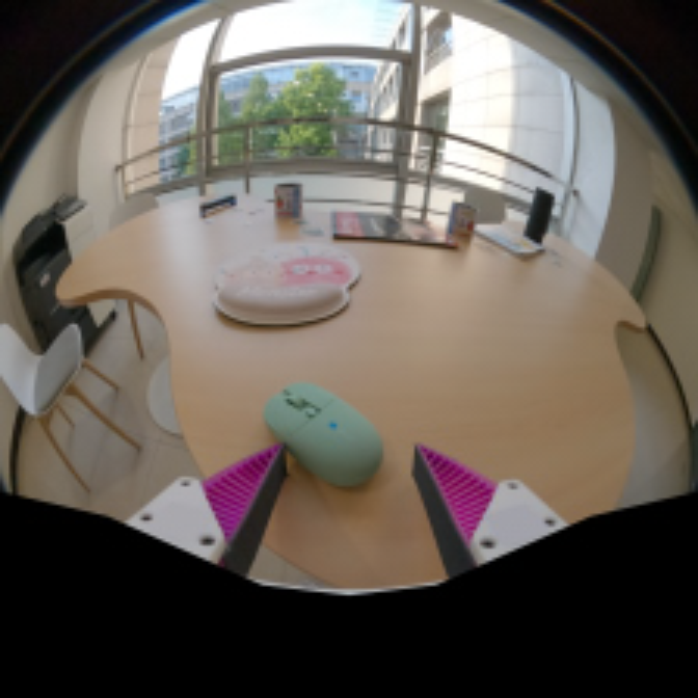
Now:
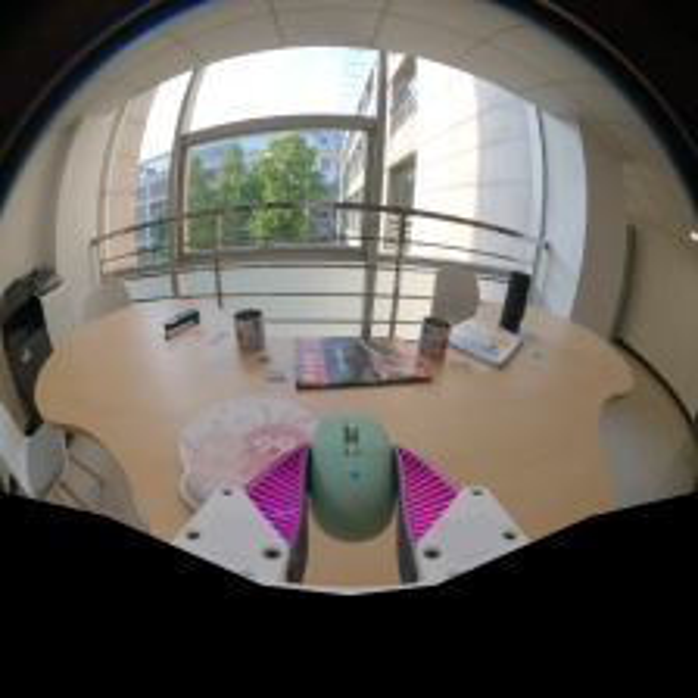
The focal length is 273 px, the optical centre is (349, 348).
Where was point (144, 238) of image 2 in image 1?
[171, 157]
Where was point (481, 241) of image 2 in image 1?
[512, 174]
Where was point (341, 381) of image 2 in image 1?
[375, 236]
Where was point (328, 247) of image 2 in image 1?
[358, 160]
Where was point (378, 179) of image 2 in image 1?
[412, 107]
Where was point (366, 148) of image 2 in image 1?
[399, 79]
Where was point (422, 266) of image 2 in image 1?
[452, 186]
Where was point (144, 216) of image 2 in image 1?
[172, 137]
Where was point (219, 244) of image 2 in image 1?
[250, 155]
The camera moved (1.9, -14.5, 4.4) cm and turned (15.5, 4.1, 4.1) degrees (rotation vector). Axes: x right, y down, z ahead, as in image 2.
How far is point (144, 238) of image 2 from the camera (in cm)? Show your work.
In image 1: (171, 157)
Lens distortion: too large to triangulate
Estimated depth ~ 164.5 cm
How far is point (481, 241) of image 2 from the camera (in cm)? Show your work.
In image 1: (512, 174)
Lens distortion: too large to triangulate
Estimated depth ~ 201.9 cm
